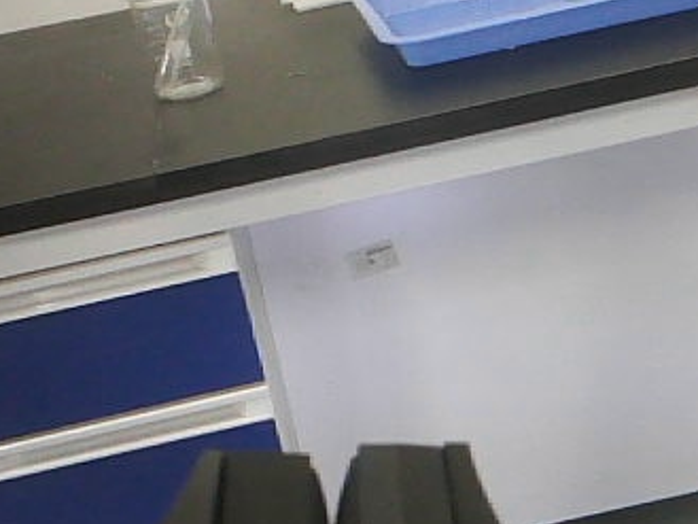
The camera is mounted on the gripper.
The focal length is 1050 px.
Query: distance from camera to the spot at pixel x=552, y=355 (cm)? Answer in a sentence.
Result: The estimated depth of the spot at pixel x=552, y=355 from the camera is 133.6 centimeters.
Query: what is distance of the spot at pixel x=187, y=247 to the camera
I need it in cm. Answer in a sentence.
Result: The spot at pixel x=187, y=247 lies at roughly 84.8 centimeters from the camera.
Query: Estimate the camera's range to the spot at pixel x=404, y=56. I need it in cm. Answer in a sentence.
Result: The estimated depth of the spot at pixel x=404, y=56 from the camera is 91.4 centimeters.
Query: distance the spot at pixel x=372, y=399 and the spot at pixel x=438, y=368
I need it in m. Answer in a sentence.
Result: The distance of the spot at pixel x=372, y=399 from the spot at pixel x=438, y=368 is about 0.093 meters.
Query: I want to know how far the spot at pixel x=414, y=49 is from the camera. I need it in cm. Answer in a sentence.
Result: Measured from the camera, the spot at pixel x=414, y=49 is 90.7 centimeters away.
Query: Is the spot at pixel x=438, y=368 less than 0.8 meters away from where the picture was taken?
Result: no
